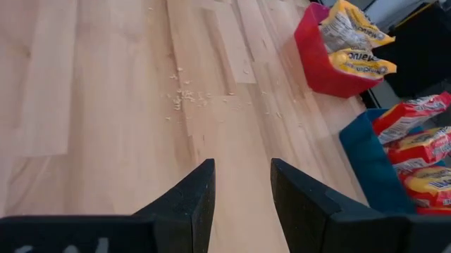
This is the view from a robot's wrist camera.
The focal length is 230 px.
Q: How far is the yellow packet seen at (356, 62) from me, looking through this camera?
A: 395 millimetres
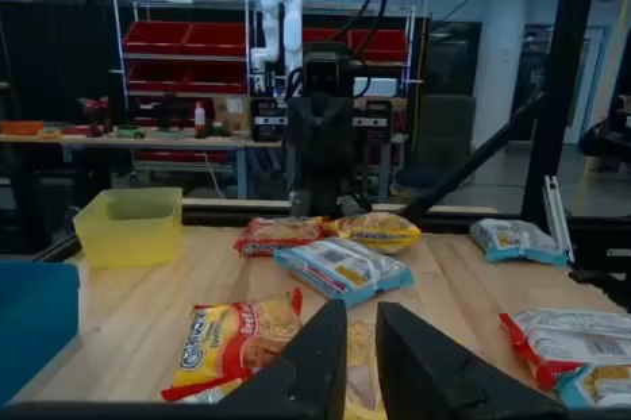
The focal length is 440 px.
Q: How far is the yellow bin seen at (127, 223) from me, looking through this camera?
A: 567 millimetres
